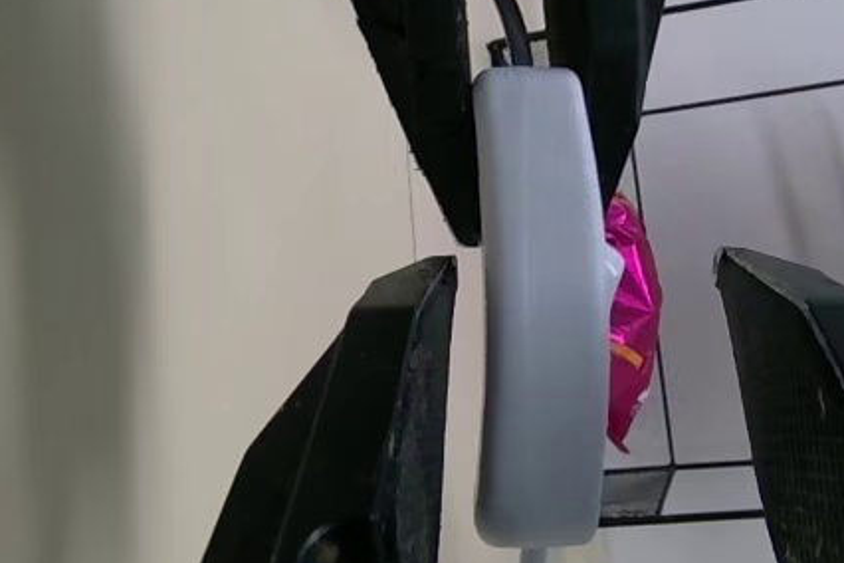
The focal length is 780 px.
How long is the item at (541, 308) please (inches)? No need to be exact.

2

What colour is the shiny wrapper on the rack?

The shiny wrapper is bright pink.

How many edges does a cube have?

A cube has twelve edges.

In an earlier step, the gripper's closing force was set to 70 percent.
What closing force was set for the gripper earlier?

The closing force was set to 70 percent.

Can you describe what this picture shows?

A smooth, pale grey object with a cable at one end is seen between black gripper fingers, with a shiny pink packet and a dark wire frame behind it against pale surfaces.

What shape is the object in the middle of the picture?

It is a long, narrow bar with rounded corners.

